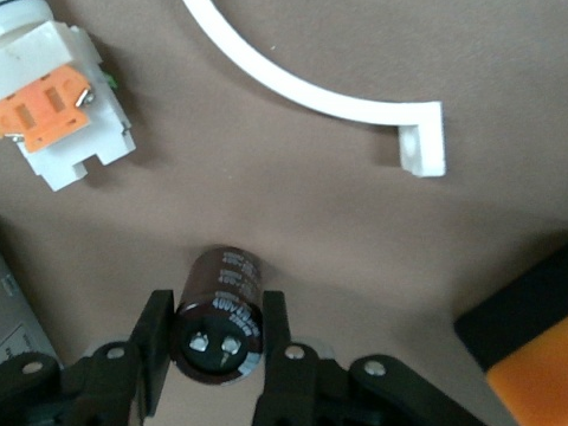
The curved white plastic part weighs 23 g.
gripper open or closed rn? Partly open, jaws apart
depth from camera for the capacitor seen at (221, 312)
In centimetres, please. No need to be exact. 14 centimeters.
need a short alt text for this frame Gripper jaws around a brown capacitor
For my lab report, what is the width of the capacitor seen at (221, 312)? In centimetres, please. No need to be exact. Best guess: 3 centimeters.
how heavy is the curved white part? 23 g
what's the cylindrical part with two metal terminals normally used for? Storing electrical charge
